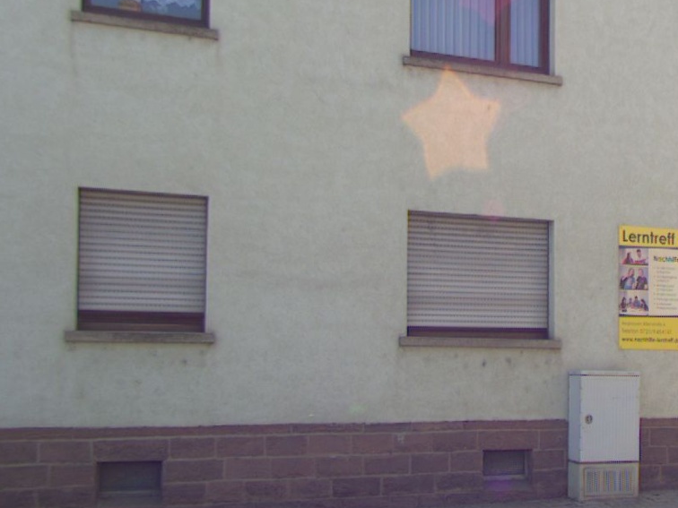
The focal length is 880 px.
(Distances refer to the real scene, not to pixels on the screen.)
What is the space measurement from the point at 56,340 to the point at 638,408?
6232mm

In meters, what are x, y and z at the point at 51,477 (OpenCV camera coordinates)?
(-2.61, 2.00, 8.59)

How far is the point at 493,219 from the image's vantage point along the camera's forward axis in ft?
32.5

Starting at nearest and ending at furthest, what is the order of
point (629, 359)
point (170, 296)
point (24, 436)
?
point (24, 436)
point (170, 296)
point (629, 359)

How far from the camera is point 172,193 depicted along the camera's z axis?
926 cm

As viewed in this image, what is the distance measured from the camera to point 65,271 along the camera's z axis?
8963 millimetres

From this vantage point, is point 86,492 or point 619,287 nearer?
point 86,492

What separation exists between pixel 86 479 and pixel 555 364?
4975 mm

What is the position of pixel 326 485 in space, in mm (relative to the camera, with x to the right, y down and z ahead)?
(-116, 2285, 9086)

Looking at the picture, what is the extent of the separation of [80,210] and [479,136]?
4.12m

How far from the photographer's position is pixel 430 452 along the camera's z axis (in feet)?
30.5

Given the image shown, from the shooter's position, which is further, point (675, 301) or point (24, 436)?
point (675, 301)

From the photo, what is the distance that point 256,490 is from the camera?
8915 mm

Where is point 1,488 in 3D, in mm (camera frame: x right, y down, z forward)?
(-3016, 2071, 8532)

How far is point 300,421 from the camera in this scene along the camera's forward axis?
909cm

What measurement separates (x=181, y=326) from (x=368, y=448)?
221cm

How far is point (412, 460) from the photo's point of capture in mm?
9289

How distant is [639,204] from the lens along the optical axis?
10.1 meters

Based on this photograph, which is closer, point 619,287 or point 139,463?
point 139,463

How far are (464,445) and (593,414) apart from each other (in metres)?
1.48

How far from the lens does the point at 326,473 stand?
9060 millimetres

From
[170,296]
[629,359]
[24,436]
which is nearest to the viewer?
[24,436]

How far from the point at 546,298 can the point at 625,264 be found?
3.56ft
